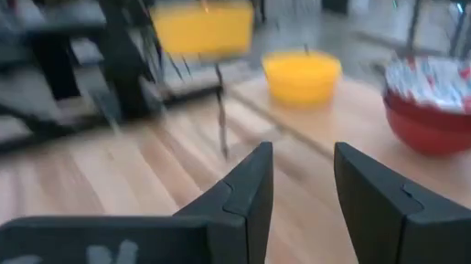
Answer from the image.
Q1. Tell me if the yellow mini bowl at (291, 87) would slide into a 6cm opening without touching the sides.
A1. No.

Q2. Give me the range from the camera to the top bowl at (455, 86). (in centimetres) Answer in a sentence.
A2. Looking through the camera, the top bowl at (455, 86) is about 34.5cm away.

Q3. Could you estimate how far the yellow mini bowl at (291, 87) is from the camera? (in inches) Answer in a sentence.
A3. The camera sees the yellow mini bowl at (291, 87) at a depth of 16.2in.

